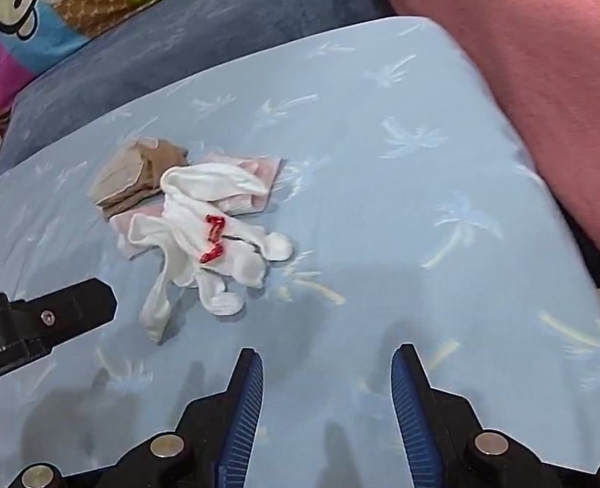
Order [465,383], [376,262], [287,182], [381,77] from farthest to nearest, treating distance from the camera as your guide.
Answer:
[381,77] > [287,182] > [376,262] > [465,383]

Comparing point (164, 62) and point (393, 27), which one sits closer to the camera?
point (393, 27)

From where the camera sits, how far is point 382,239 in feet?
0.762

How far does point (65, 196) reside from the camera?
0.397 m

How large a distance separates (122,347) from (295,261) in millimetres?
118

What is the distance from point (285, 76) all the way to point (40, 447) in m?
0.354

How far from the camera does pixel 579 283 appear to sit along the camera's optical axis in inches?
6.99

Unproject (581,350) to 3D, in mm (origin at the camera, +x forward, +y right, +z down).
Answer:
(157, 120, 45)

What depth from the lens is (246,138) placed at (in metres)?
0.336

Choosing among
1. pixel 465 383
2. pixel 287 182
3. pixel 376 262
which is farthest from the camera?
pixel 287 182

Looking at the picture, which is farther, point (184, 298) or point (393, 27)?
point (393, 27)

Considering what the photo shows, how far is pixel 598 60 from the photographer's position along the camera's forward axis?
0.897ft

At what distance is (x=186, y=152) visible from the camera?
352 mm

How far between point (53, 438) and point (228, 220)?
175mm

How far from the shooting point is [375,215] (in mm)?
244

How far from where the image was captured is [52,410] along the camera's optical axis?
0.774 ft

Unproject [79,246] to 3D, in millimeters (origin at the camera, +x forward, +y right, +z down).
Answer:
(332, -182, 1)

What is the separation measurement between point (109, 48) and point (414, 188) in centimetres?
75.0

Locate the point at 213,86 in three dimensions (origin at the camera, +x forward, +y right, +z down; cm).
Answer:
(42.0, -8.8, -15.8)

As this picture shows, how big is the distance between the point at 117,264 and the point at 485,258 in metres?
0.242

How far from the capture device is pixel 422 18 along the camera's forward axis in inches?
15.41

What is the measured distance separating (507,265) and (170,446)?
0.575 ft

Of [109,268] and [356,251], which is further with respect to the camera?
[109,268]
